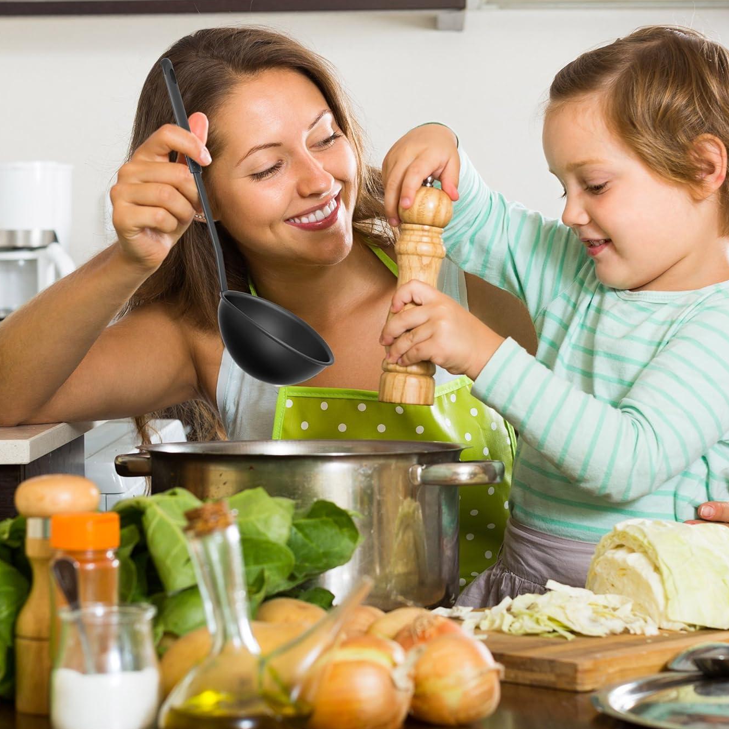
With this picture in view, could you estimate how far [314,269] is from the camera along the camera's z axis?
151 cm

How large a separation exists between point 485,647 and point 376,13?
2564 mm

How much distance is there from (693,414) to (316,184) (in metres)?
0.55

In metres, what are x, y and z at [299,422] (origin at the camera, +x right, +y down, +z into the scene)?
(-0.08, 0.08, 1.37)

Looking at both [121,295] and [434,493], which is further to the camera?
[121,295]

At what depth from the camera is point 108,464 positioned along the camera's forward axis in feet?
5.66

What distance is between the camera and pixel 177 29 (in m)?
2.96

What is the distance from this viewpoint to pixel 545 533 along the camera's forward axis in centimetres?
116

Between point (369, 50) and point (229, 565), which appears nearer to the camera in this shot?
point (229, 565)

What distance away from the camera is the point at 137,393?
1.48 m

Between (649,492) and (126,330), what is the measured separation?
80 centimetres

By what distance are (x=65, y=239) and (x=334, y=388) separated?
1847mm

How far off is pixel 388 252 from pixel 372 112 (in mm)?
1497

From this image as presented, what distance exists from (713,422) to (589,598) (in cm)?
29

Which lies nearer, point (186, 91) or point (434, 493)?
point (434, 493)

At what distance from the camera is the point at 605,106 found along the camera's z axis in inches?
43.4

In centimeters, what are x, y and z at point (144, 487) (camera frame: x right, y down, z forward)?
(-42, 23, 200)

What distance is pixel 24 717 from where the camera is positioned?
62cm

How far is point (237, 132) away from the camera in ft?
4.38

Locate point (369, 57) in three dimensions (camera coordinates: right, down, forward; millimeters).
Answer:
(15, -873, 2994)

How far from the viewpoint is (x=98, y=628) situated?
53 centimetres

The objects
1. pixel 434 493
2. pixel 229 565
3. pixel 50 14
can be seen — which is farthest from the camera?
pixel 50 14

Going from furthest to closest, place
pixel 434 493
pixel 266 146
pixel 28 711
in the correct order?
pixel 266 146, pixel 434 493, pixel 28 711
